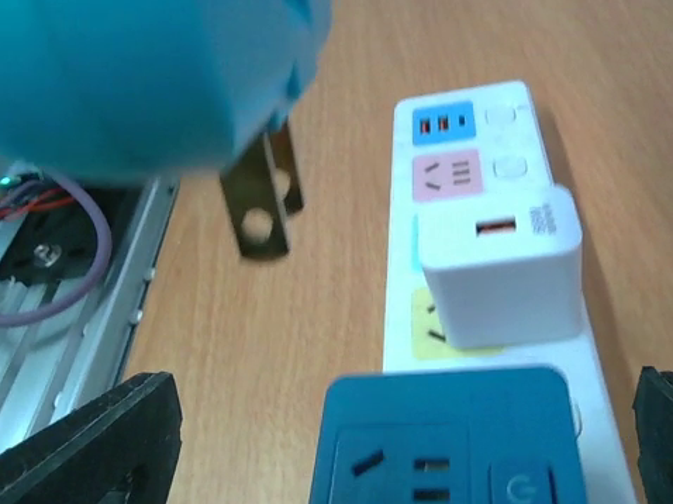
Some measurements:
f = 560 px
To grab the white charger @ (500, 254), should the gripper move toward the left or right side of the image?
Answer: Right.
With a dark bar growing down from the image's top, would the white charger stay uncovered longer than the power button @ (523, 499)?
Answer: No.
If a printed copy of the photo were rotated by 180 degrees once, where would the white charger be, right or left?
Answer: Left.
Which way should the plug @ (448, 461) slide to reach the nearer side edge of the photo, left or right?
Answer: Right.
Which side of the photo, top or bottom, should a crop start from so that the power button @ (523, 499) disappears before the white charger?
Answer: Bottom.
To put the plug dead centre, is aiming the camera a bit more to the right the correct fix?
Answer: Yes.
